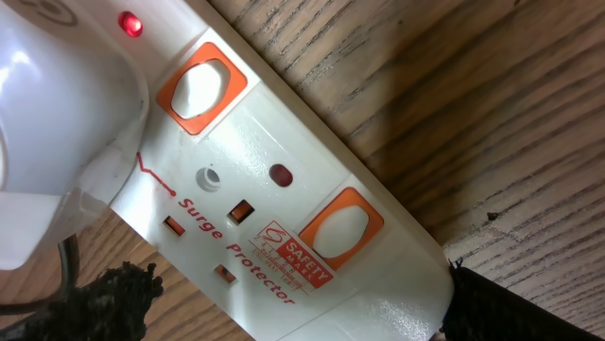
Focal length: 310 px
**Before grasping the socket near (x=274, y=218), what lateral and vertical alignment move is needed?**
Left 0.3 inches and up 0.8 inches.

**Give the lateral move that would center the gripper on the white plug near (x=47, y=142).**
Left 1.9 inches.

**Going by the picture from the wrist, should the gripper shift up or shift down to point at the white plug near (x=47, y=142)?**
Up.

